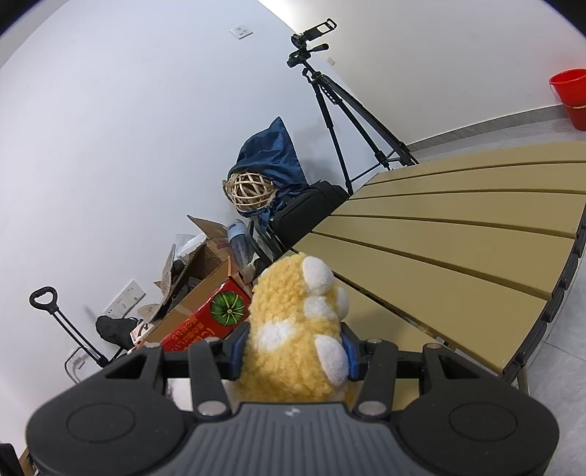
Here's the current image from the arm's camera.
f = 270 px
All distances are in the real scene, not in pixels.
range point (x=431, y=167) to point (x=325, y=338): 0.432 metres
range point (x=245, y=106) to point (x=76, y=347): 1.512 metres
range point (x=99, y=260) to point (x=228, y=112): 0.926 metres
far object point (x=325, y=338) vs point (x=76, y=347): point (x=76, y=347)
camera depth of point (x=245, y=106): 1.094 metres
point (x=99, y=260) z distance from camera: 1.061 metres
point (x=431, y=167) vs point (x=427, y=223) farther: point (x=431, y=167)
